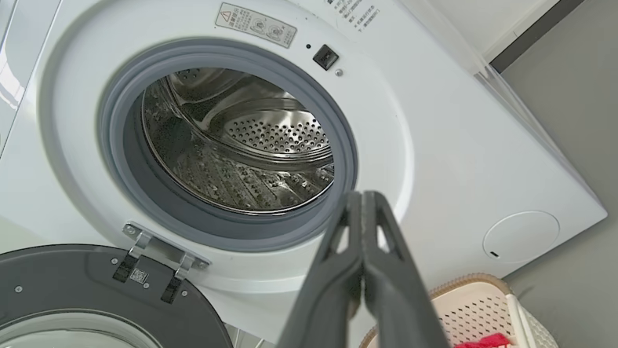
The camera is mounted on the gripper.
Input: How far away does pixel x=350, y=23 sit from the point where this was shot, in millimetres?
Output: 395 millimetres
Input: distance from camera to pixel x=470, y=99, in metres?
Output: 0.430 metres
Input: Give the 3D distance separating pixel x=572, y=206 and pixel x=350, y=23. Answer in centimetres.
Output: 40.6 centimetres
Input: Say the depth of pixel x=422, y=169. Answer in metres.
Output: 0.493 metres
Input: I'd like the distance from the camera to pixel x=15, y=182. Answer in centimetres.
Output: 58.4 centimetres
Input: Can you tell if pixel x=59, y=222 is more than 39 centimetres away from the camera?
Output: yes
